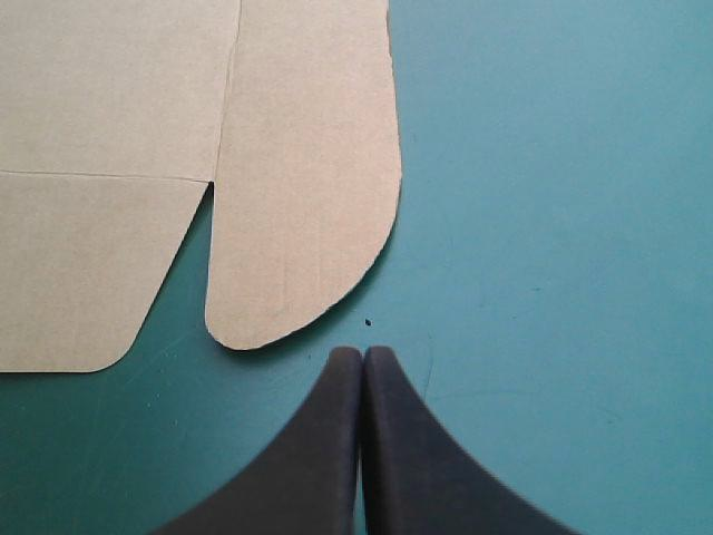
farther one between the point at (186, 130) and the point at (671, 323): The point at (186, 130).
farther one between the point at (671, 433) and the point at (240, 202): The point at (240, 202).
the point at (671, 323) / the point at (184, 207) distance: 24 cm.
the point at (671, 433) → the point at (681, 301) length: 6 cm.
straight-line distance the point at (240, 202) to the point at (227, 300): 6 cm.
